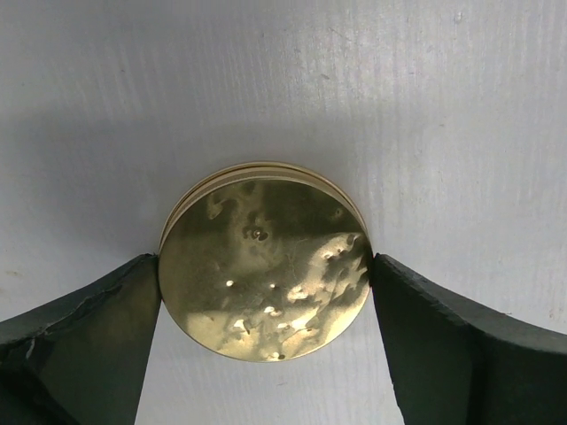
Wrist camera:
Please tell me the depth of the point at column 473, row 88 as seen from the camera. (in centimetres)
It's roughly 13.1 cm from the lens.

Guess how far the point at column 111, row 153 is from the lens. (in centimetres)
Somewhere near 12.9 cm.

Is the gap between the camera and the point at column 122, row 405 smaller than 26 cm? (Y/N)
Y

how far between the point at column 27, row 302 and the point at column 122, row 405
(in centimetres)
They're about 7.4 cm apart.

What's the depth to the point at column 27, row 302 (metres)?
Approximately 0.149 m.

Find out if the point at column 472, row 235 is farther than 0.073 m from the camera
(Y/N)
Y

